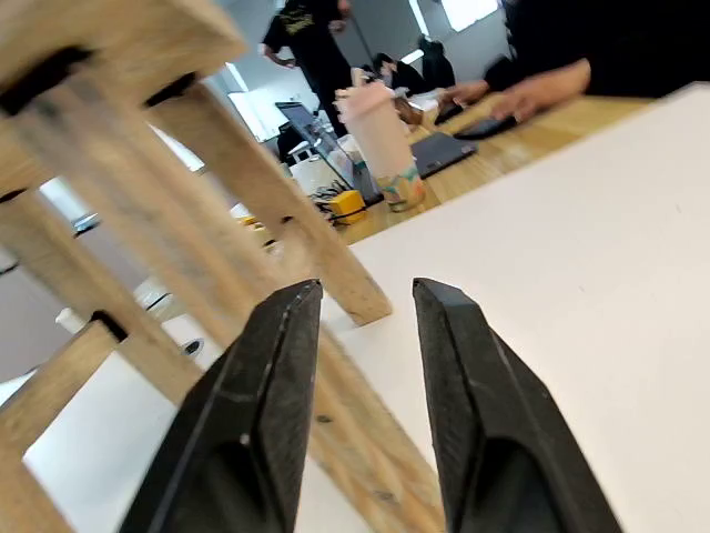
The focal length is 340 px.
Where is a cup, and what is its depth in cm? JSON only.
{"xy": [368, 116], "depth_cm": 47.0}
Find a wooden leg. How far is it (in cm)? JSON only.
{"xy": [33, 232], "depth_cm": 20.1}
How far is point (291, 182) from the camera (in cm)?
23.4
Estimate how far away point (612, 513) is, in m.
0.05
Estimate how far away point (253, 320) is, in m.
0.07
